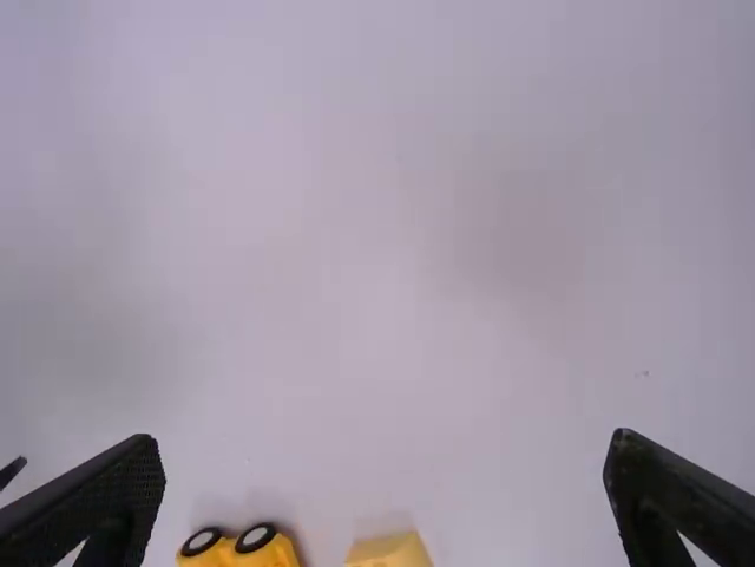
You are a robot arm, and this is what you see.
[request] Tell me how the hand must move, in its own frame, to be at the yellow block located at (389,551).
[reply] 0.6 centimeters right, 19.7 centimeters down and 11.5 centimeters forward
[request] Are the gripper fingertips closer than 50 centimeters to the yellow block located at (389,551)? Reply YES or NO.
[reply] YES
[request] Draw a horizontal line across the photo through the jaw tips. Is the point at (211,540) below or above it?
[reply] below
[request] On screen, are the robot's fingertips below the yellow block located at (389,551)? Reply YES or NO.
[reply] NO
